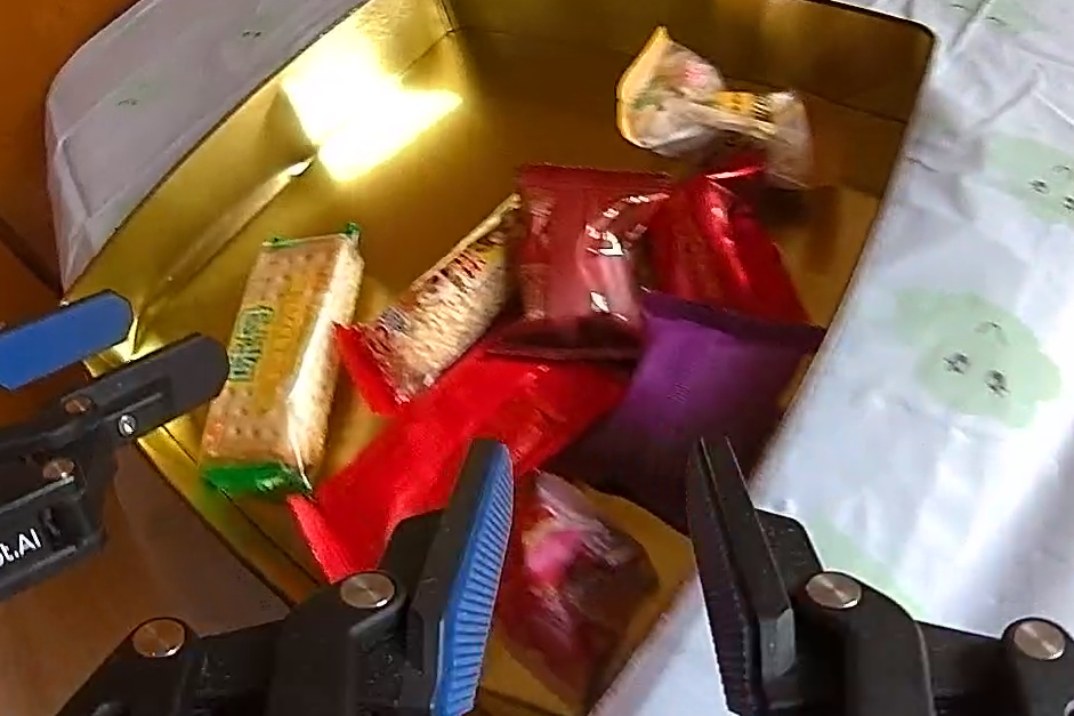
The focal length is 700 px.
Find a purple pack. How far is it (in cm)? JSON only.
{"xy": [694, 386], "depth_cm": 18.9}
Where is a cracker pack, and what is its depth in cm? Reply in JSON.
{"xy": [277, 358], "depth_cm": 23.2}
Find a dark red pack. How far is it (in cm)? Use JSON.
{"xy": [586, 260], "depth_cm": 22.4}
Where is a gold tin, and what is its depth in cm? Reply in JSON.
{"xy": [500, 9], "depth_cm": 36.2}
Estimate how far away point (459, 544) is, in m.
0.09
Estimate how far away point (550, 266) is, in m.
0.22
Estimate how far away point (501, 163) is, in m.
0.31
